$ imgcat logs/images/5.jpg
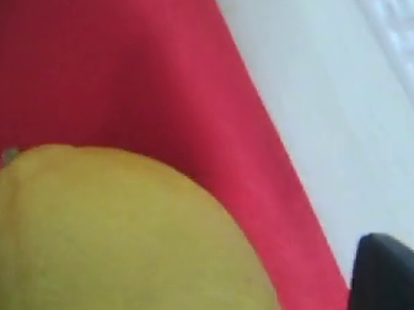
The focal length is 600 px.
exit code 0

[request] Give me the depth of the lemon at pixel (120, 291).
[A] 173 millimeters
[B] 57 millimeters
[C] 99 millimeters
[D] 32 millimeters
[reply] C
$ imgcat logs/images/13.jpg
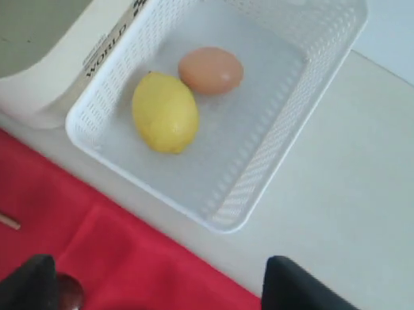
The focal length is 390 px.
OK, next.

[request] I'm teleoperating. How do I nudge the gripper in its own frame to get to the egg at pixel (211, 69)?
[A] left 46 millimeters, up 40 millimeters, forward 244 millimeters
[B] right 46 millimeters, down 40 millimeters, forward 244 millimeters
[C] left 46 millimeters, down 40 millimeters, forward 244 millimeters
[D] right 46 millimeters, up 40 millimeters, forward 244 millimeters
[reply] D
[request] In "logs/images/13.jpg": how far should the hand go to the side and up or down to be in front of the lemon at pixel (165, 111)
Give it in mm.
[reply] Right 6 millimeters, up 11 millimeters
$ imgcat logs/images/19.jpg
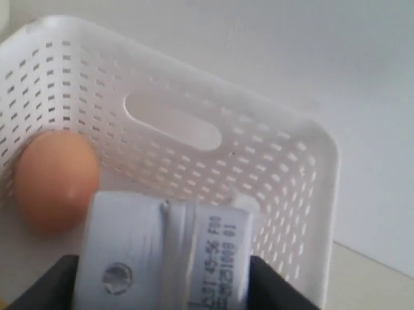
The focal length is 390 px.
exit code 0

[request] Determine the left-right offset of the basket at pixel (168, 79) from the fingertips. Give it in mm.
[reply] Right 4 millimeters
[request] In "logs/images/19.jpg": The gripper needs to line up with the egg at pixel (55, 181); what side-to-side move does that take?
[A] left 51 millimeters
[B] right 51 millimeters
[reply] A
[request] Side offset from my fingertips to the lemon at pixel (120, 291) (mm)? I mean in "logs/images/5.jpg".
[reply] Left 7 millimeters
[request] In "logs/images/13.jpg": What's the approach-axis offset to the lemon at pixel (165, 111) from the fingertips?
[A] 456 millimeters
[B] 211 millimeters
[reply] B
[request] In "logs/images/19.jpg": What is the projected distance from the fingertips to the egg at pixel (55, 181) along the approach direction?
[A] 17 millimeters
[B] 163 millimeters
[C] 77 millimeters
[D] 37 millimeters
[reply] C
